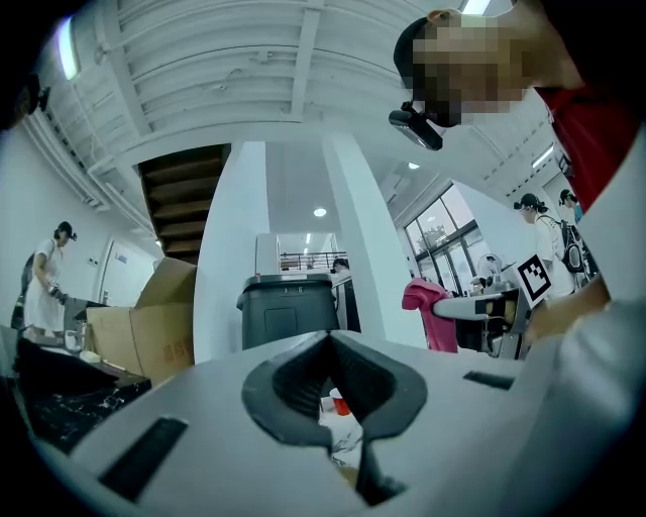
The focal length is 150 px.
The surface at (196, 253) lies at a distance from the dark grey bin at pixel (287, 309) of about 2.0 m.
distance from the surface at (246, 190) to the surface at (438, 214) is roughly 6.8 m
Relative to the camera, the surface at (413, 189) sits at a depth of 4.9 m.
